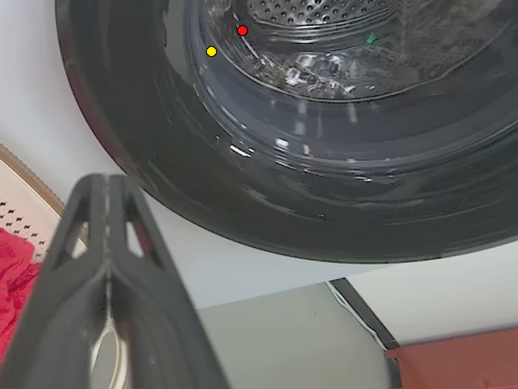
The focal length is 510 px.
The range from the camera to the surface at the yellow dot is 45.0 cm.
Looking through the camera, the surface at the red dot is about 45.1 cm away.
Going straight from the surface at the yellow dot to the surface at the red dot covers 3.2 cm.
